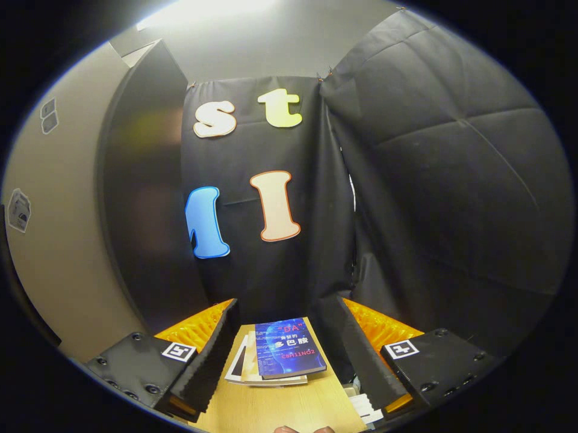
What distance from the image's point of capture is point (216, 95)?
0.711 m

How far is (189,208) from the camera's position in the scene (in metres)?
0.658

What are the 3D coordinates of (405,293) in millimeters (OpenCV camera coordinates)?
(427, 313, 559)

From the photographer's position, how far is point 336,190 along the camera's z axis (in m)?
0.819

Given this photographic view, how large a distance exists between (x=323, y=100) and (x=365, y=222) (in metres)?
0.725

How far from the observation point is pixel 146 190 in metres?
0.301

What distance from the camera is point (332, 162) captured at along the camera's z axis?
82.1 centimetres

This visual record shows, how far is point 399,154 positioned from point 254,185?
0.544 metres

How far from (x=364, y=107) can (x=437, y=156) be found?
0.365 meters

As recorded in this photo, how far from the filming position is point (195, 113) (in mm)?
677

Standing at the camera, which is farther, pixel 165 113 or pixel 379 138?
pixel 379 138

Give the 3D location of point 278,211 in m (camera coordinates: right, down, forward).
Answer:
(-0.042, -0.021, 0.777)

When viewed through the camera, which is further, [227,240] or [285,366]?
[227,240]

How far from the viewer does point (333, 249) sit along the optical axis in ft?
2.683

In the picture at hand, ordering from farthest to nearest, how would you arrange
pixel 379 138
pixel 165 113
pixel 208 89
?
pixel 208 89 > pixel 379 138 > pixel 165 113

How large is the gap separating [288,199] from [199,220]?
0.365 m

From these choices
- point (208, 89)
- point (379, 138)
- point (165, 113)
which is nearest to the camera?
point (165, 113)

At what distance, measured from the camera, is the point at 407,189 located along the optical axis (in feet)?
1.590

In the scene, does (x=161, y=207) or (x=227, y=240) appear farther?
(x=227, y=240)

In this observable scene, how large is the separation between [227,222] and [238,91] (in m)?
0.723

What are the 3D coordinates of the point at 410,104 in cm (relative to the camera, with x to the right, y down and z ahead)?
(32.8, -34.5, 35.6)

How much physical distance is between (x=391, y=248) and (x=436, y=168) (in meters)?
0.378

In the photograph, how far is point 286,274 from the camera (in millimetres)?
794
